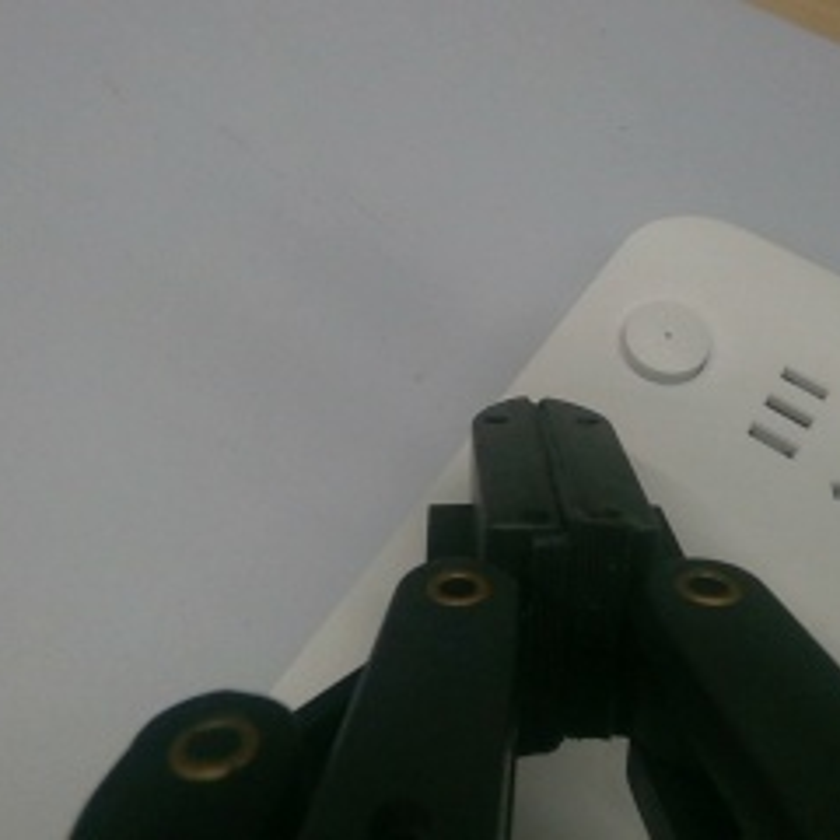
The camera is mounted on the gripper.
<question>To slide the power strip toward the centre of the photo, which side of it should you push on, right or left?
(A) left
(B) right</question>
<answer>B</answer>
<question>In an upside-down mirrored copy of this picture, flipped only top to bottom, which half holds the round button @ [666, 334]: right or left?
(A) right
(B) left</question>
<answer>A</answer>
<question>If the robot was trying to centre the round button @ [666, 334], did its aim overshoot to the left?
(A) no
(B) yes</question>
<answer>B</answer>
